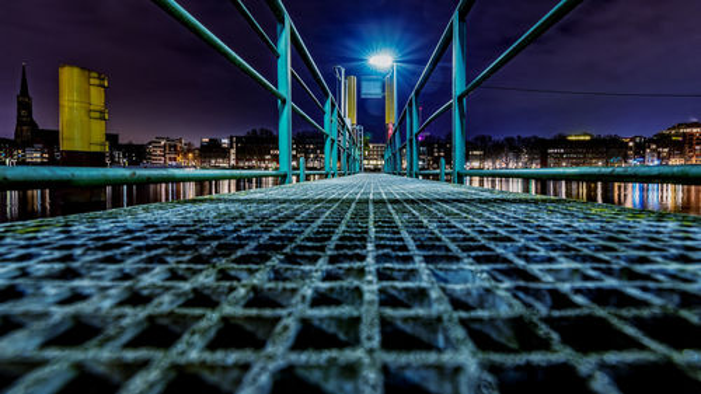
**Question:** More than 90 cm between the camera and the vertical railing post at (456, 94)?
**Answer:** Yes

**Question:** the camera and the surface at (72, 105) less than 600 cm apart?
**Answer:** Yes

**Question:** Would you say the surface at (65, 175) lies more than 300 cm from where the camera is?
**Answer:** No

